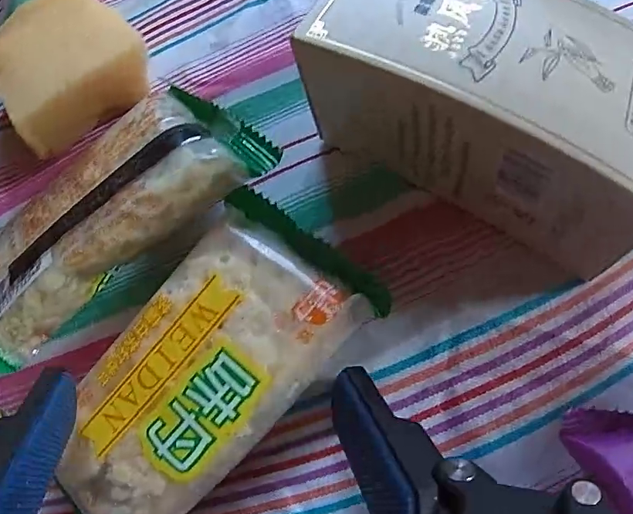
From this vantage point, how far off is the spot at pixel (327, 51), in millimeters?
104mm
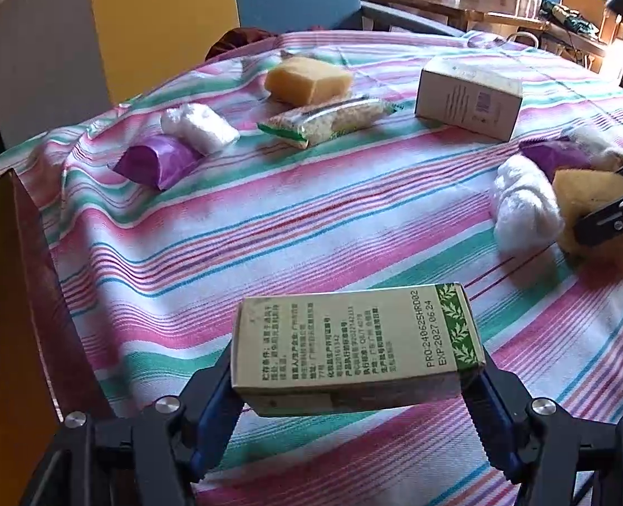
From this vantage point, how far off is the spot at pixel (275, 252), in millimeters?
191mm
